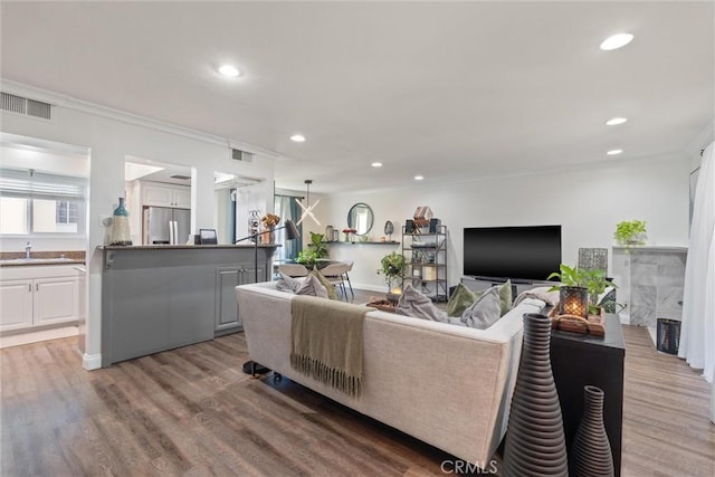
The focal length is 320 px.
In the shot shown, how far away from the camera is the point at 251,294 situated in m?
2.67

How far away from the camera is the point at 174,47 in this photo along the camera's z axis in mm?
2018

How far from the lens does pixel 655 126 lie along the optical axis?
3.35 meters

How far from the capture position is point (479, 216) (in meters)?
6.21

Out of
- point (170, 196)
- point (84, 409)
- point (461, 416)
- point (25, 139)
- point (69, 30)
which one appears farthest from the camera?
point (170, 196)

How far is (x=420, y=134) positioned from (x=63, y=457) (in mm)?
3877

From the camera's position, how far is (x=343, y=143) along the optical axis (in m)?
4.07

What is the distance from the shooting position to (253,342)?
9.16 ft

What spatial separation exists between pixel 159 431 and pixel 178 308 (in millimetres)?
1709

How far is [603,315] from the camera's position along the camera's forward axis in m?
2.02

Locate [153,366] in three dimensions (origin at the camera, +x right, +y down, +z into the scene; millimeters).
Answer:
(-1925, 1213, 3053)

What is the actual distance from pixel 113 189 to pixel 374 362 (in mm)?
3023

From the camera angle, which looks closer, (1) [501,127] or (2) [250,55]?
(2) [250,55]

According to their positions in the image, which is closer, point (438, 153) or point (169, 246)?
point (169, 246)

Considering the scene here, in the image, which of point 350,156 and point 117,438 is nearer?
point 117,438

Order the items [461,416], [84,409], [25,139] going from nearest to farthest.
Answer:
1. [461,416]
2. [84,409]
3. [25,139]

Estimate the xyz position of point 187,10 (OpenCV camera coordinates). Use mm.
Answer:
(-889, -1189, 1687)

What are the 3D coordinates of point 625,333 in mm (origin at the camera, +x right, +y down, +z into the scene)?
(3482, 1236, 4207)

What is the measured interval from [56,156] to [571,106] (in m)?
6.18

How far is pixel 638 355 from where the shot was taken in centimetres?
343

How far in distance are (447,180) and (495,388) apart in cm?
543

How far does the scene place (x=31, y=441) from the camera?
76.6 inches

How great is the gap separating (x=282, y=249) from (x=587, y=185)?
20.8 ft
